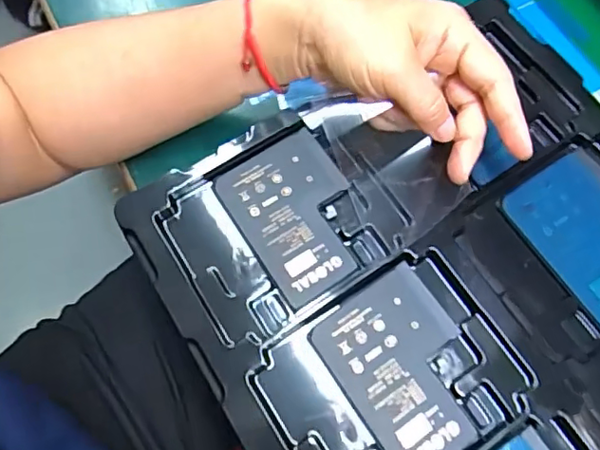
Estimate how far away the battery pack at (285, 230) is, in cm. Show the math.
Edge pixels: (259, 152), (344, 279)
Actual size ≈ 8.7 cm
Size in the image = √((344 - 259)² + (279 - 152)²) = 153 px
Focal length ≈ 580 px
Depth = focal length × actual size / size in the image = 580 × 8.7 / 153 = 33.0 cm
